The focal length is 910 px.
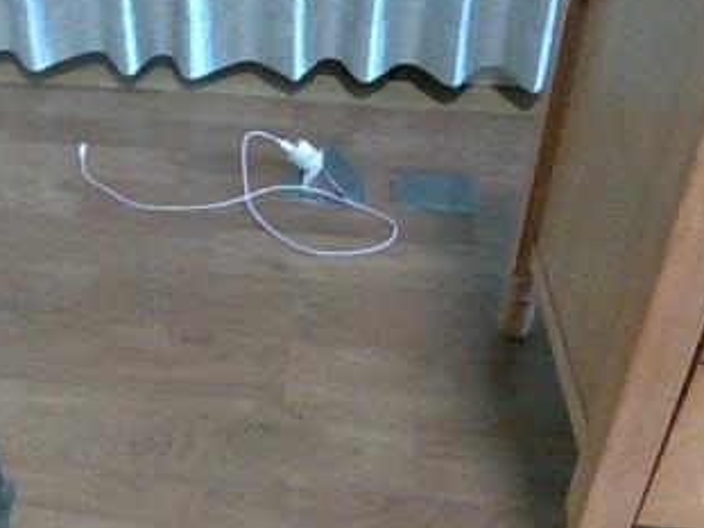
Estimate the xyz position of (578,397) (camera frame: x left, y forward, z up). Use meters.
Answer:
(-0.179, 0.730, -0.106)

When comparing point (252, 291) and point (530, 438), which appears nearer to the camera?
point (530, 438)

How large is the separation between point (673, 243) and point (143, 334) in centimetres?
62.9

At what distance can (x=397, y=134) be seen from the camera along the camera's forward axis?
1472 mm

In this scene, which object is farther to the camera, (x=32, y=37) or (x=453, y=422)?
(x=32, y=37)

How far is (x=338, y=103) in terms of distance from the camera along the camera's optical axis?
5.120 ft

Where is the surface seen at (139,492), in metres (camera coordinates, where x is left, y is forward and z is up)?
(0.193, 0.800, -0.207)

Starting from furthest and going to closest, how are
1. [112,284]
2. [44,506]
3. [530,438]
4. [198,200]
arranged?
[198,200] > [112,284] > [530,438] > [44,506]

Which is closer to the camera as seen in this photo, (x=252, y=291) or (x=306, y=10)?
(x=252, y=291)

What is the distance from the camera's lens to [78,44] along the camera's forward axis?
155.8 cm

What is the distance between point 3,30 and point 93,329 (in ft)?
2.60

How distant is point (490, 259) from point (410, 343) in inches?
8.66

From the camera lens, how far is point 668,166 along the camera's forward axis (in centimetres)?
53.9

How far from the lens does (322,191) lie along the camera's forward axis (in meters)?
1.29

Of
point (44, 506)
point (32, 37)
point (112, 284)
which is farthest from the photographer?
point (32, 37)

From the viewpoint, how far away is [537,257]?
0.95m

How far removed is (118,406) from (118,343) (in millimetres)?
101

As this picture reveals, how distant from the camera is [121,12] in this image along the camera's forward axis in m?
1.50

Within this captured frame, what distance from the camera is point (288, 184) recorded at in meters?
1.30

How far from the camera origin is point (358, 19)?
154.2cm

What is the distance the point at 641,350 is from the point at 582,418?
152 millimetres

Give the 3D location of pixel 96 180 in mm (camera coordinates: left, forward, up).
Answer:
(368, 1275, 120)

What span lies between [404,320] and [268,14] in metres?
0.72
